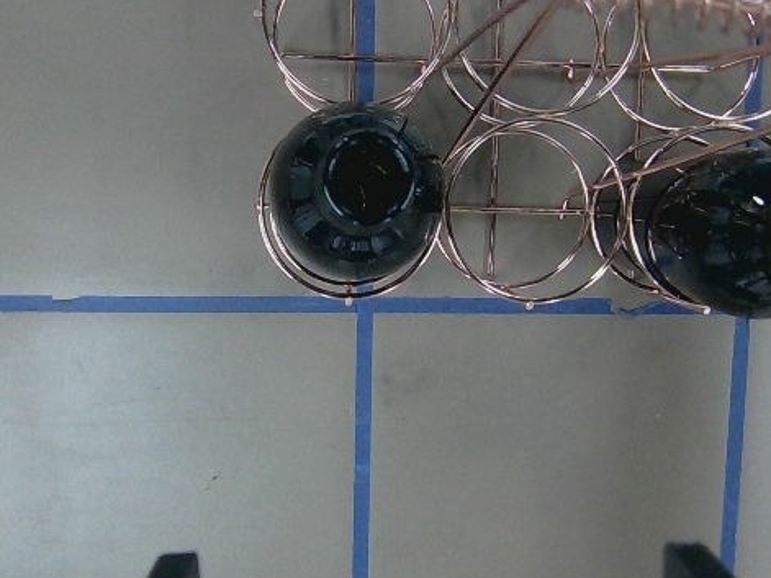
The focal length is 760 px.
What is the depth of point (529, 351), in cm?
47.5
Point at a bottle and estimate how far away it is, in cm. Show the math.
Location: (753, 231)
Endpoints: (767, 148), (767, 316)
Size in the image = 316 - 148 = 168 px
Actual size ≈ 6.9 cm
Distance from the camera = focal length × actual size / size in the image = 760 × 6.9 / 168 = 31.2 cm
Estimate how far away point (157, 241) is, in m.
0.46
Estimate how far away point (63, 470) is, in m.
0.47
